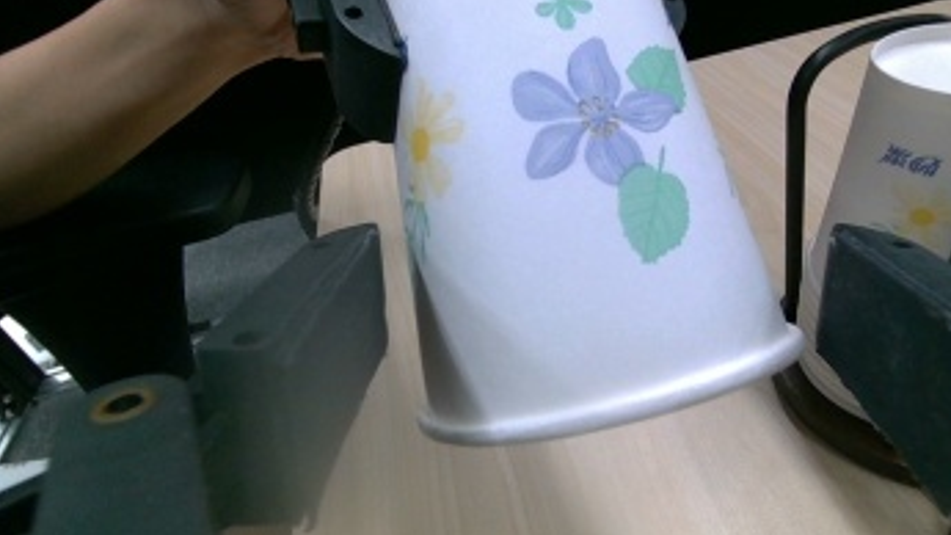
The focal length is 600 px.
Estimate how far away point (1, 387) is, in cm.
126.7
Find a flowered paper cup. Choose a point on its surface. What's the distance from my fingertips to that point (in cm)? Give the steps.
Where the fingertips would meet: at (597, 254), depth ≈ 11.2 cm
Flowered paper cup: at (583, 166), depth ≈ 9.6 cm
Ahead = object depth - fingertip depth = 9.6 - 11.2 = -1.6 cm
Right of the fingertips ≈ -0.4 cm
Down from the fingertips ≈ -1.5 cm
Distance = sqrt(ahead^2 + right^2 + down^2) = sqrt((-1.6)^2 + (-0.4)^2 + (-1.5)^2) = 2.2 cm
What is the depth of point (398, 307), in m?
0.32
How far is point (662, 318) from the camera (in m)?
0.09
